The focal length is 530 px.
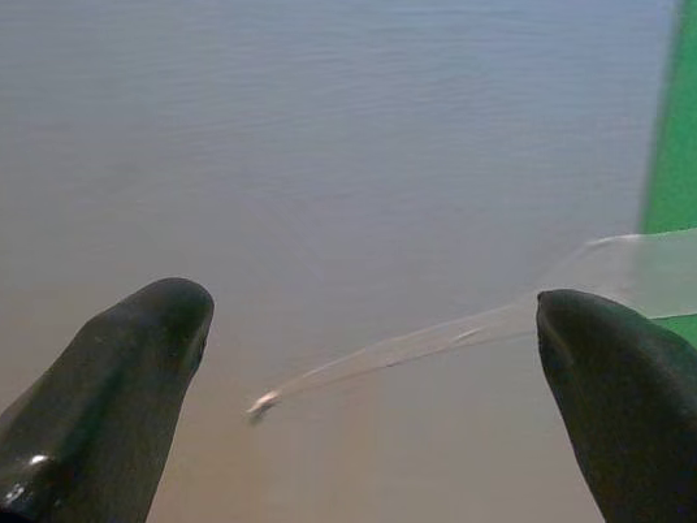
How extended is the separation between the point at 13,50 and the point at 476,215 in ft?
0.667

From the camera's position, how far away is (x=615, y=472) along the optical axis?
77 mm

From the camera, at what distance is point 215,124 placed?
0.724 ft

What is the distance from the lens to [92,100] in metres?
0.214

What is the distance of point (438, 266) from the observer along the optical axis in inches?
9.90

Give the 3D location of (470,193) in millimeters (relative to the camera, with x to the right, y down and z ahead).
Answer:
(53, -30, 236)

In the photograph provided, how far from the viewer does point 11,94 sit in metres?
0.211

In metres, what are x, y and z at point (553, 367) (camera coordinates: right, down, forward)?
(0.036, 0.019, 0.095)

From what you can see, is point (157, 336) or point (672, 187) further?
point (672, 187)

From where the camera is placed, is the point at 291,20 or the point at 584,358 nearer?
the point at 584,358

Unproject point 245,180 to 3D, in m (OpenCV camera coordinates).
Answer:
(-0.046, -0.036, 0.232)

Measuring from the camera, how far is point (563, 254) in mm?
250

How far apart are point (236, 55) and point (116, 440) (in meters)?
0.178

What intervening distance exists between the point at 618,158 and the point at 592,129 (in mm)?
18

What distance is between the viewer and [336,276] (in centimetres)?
25.3

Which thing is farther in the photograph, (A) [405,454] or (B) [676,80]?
(A) [405,454]

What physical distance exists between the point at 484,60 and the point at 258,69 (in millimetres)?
90

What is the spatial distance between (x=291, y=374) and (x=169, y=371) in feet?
0.653

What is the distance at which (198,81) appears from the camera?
21.2cm

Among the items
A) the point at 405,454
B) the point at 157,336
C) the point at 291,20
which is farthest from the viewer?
the point at 405,454

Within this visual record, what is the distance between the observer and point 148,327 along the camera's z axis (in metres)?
0.075

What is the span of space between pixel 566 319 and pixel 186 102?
0.179m

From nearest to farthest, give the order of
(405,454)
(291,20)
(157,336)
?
(157,336) → (291,20) → (405,454)
